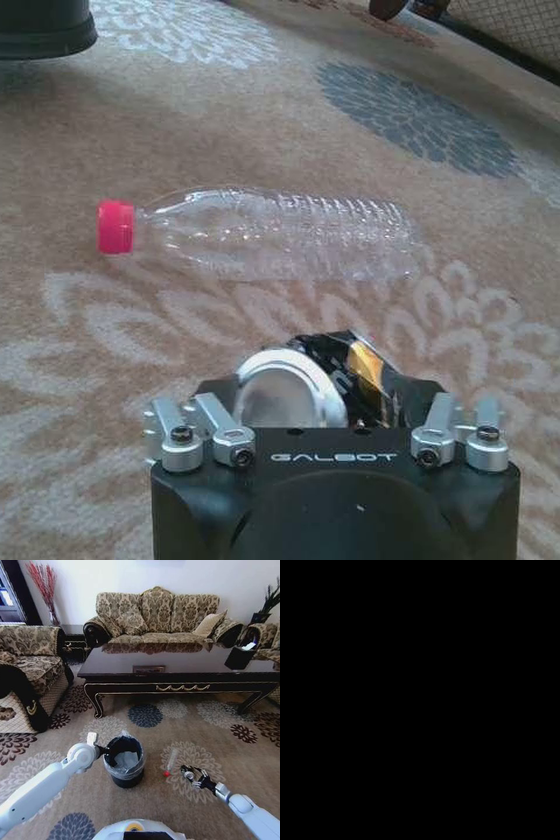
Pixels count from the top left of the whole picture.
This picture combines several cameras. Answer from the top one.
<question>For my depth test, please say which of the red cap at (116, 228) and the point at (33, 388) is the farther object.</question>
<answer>The red cap at (116, 228)</answer>
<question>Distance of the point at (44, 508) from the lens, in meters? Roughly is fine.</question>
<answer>0.19 meters</answer>
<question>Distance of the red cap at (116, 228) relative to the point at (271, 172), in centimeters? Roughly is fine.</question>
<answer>22 centimeters</answer>
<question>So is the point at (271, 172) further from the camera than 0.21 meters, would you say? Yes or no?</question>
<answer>Yes</answer>
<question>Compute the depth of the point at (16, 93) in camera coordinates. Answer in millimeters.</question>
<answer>413 millimeters</answer>
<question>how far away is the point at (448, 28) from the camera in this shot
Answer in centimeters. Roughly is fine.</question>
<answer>169 centimeters</answer>
